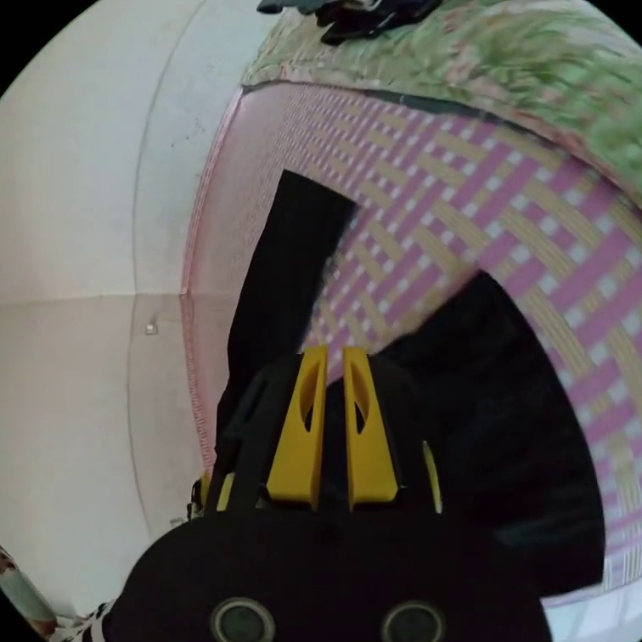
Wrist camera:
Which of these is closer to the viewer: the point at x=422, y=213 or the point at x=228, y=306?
The point at x=422, y=213.

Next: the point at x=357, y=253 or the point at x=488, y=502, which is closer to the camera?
The point at x=488, y=502.

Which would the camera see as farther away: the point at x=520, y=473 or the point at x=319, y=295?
The point at x=319, y=295.

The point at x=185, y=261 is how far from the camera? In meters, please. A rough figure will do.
1.43 m.

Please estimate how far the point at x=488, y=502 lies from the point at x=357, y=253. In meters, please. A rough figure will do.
0.23 m.

